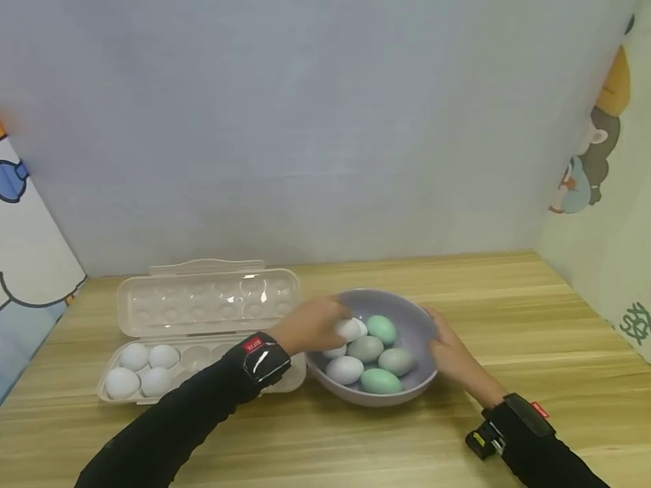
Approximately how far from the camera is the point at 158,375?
1.636 feet

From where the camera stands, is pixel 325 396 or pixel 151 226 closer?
pixel 325 396

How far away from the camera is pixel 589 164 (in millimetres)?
657

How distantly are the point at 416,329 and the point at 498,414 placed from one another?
17.1cm

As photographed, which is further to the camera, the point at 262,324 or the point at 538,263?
the point at 538,263

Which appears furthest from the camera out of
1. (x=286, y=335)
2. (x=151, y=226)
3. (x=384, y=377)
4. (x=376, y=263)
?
(x=376, y=263)

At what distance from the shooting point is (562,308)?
25.85 inches

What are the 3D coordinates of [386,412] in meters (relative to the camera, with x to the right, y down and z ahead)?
(0.087, 0.268, 0.502)

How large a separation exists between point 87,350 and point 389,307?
522mm

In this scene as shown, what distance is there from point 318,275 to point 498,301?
33.3cm

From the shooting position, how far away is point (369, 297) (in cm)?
60.3

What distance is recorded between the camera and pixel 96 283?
0.71 m

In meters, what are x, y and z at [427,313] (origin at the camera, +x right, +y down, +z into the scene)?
(0.159, 0.121, 0.551)

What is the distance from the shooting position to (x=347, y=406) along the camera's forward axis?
1.646ft

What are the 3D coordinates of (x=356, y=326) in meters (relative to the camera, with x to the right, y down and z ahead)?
(0.046, 0.137, 0.525)

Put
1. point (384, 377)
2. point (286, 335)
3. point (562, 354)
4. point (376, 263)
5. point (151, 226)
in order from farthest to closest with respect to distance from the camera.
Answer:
point (376, 263)
point (151, 226)
point (562, 354)
point (384, 377)
point (286, 335)

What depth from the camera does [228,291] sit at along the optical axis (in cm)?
57.8

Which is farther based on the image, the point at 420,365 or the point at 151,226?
the point at 151,226

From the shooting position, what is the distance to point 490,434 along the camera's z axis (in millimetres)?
416

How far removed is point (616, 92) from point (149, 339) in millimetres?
879

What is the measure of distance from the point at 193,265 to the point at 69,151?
31.2 cm

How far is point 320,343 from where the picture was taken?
45.3 centimetres

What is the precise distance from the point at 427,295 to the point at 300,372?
0.27 meters
